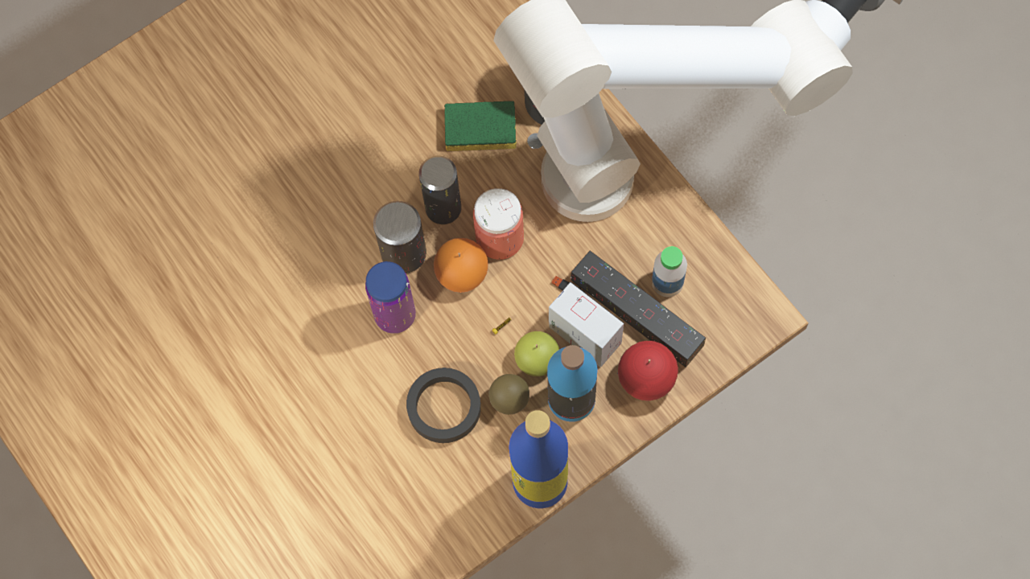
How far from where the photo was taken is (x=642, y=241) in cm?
256.3

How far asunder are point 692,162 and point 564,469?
141.1cm

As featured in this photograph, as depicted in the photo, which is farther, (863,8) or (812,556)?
(812,556)

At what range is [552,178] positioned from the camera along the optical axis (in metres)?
2.562

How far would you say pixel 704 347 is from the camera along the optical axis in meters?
2.505

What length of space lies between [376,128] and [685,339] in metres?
0.566

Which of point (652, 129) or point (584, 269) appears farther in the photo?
point (652, 129)

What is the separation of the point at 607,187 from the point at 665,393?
0.303 meters

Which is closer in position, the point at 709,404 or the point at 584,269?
the point at 584,269

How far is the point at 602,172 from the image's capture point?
8.001 feet

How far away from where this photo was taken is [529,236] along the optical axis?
8.431 ft

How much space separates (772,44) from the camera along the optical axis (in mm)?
2254

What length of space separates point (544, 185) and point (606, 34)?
434 mm

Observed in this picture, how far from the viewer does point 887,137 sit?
11.811 ft

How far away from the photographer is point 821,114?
3621 millimetres

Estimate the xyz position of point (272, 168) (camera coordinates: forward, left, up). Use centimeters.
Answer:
(261.7, 35.8, 17.9)

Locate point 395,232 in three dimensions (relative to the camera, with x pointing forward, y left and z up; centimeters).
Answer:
(244.6, 16.5, 7.9)

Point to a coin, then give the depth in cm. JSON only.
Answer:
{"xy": [534, 141], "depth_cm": 261.9}
